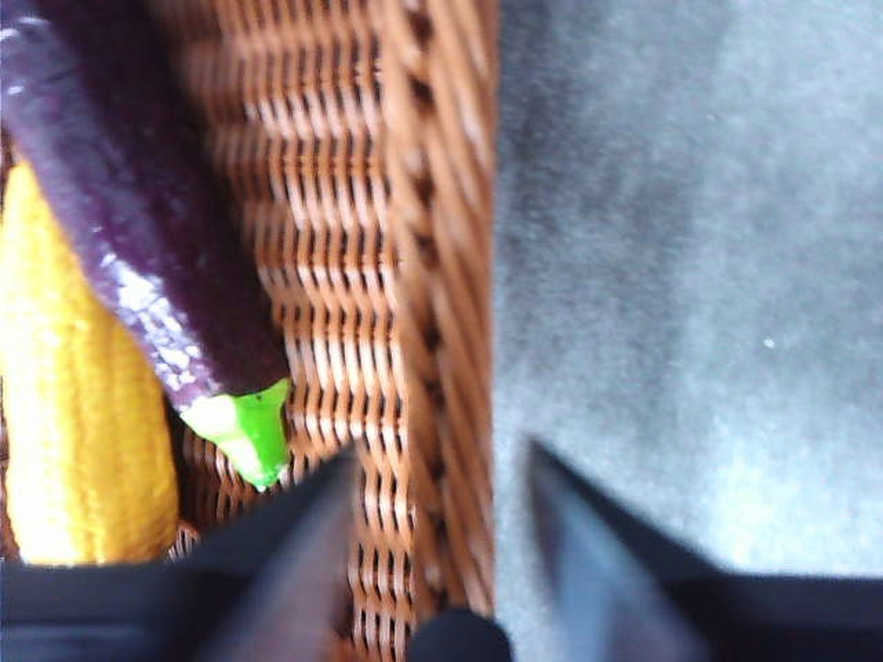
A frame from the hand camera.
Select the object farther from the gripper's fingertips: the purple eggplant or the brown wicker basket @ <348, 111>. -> the purple eggplant
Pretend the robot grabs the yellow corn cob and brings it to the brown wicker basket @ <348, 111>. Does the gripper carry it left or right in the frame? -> right
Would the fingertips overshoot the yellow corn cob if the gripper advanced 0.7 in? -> no
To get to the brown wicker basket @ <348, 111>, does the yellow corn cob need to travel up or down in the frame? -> up
